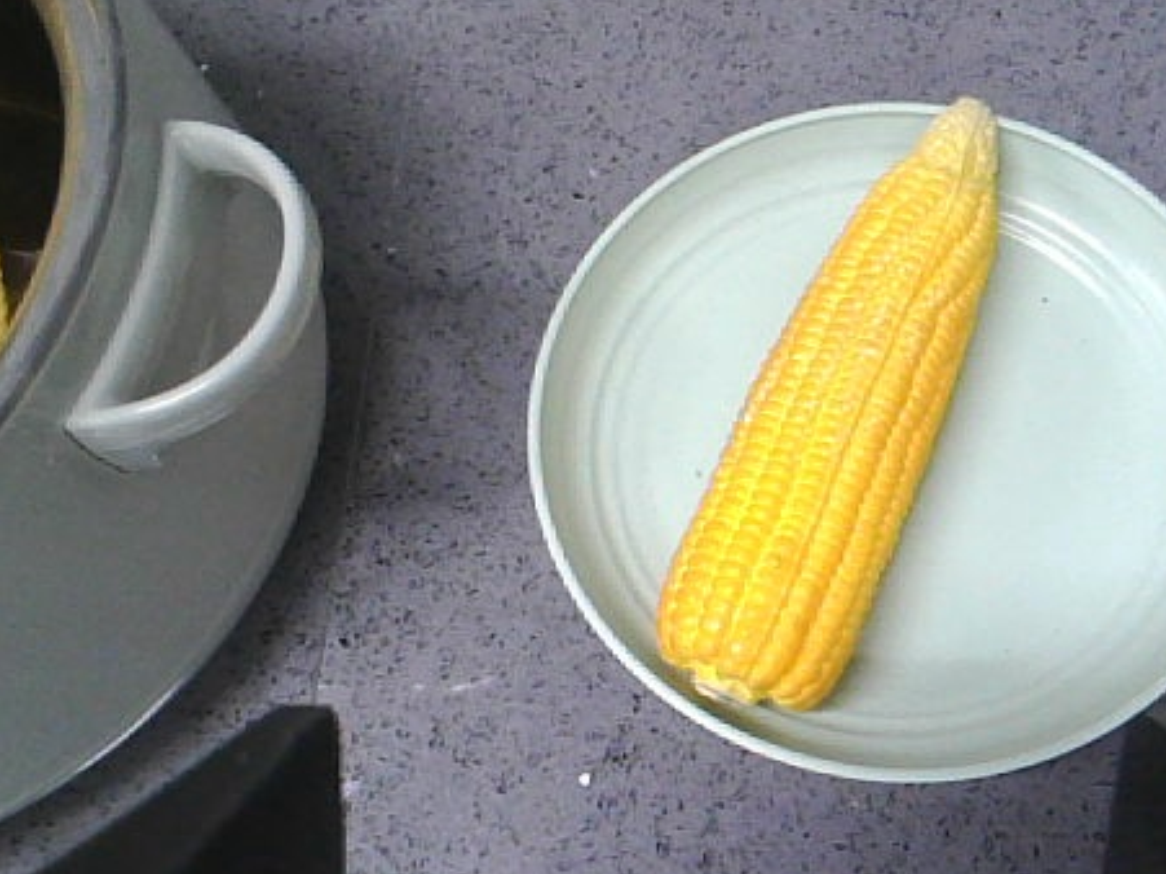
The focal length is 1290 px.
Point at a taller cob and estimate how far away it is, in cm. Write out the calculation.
Position in the image: (787, 544)
Edge pixels: (764, 365), (934, 432)
Size in pixels = √((934 - 764)² + (432 - 365)²) = 183 px
Physical size ≈ 4.6 cm
Distance from the camera = focal length · physical size / size in pixels = 1290 · 4.6 / 183 = 32.4 cm
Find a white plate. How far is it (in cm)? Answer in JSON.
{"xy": [1081, 544], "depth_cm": 34.8}
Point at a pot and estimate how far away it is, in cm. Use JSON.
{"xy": [109, 484], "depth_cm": 26.5}
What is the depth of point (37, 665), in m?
0.279
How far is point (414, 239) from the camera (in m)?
0.408
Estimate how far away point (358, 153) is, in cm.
42.0
